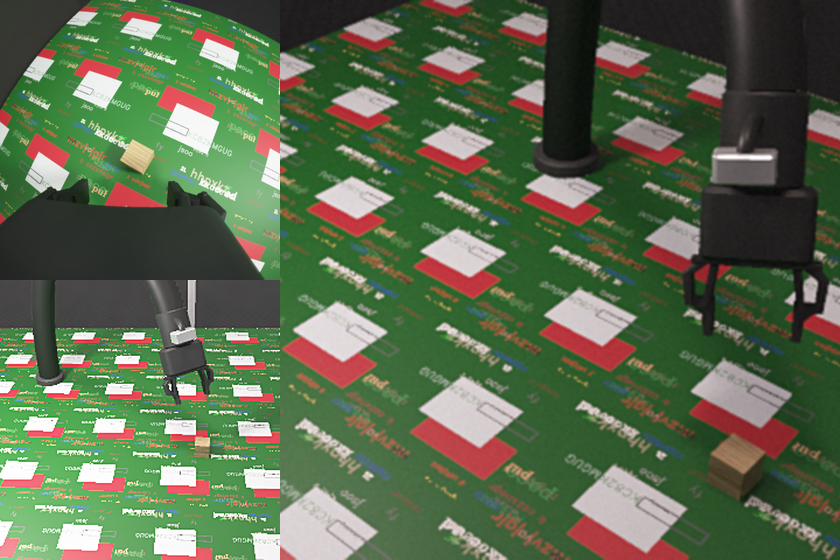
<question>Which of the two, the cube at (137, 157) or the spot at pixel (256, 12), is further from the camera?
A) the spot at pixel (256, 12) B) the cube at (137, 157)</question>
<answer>A</answer>
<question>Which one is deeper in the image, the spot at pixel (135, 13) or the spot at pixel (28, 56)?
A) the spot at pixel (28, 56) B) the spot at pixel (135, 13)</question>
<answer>A</answer>
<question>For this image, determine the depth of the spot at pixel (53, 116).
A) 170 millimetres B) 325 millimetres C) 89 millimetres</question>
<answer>B</answer>
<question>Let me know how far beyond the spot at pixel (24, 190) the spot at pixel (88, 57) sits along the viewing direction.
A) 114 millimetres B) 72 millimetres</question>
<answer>B</answer>
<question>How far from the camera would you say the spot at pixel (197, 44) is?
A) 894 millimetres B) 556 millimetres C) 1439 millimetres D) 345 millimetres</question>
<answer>D</answer>
